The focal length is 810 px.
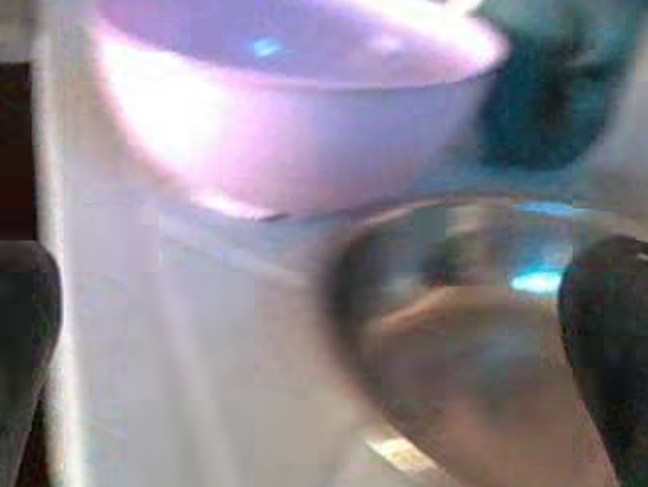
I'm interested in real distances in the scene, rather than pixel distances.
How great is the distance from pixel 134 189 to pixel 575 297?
0.219 m

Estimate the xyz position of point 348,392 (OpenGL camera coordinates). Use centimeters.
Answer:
(0.5, -3.2, -17.7)

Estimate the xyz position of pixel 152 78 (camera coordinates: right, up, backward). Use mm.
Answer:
(-52, 50, -242)

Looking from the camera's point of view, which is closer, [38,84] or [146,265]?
[146,265]

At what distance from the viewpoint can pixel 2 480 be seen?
8.1 centimetres

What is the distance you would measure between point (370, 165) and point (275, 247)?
0.044m

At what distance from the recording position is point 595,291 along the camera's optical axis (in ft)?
0.316

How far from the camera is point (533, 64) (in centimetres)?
31.1

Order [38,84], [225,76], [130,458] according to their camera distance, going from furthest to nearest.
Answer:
1. [38,84]
2. [225,76]
3. [130,458]

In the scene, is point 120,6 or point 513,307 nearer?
point 513,307

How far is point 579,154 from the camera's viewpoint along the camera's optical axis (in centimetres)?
33.2

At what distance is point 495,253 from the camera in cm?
24.8

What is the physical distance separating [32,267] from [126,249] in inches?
6.82

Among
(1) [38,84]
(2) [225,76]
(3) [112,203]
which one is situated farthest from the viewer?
(1) [38,84]

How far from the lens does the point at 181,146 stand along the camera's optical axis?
0.254 metres

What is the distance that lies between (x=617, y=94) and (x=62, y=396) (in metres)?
0.232

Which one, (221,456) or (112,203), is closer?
(221,456)

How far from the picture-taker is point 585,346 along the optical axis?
96 mm

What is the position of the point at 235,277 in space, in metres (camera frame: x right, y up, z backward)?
(-0.028, -0.011, -0.252)

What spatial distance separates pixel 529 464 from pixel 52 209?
184mm

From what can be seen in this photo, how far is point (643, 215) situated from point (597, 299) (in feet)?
0.794

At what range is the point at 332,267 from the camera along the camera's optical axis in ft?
0.704

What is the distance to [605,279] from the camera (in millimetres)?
95
